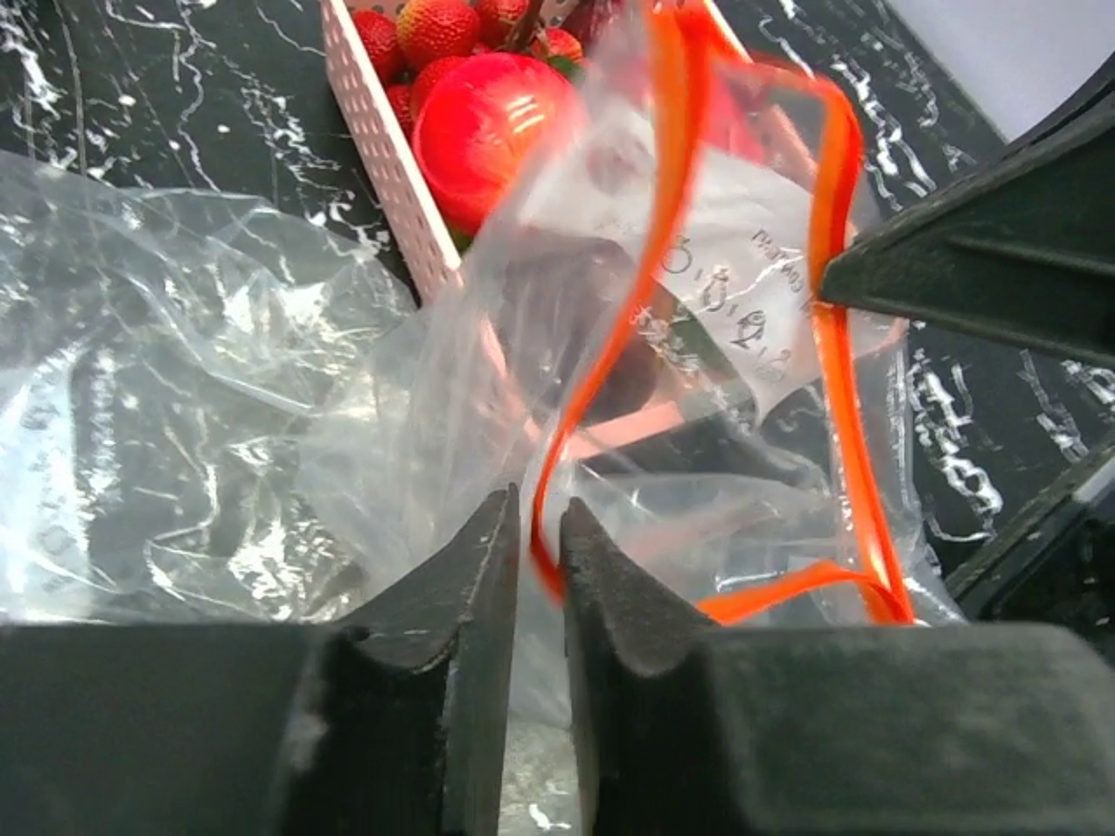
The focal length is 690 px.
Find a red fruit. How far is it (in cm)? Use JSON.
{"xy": [436, 26], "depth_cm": 32.1}
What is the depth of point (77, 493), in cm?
27.9
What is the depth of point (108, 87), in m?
0.354
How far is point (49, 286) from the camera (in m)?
0.308
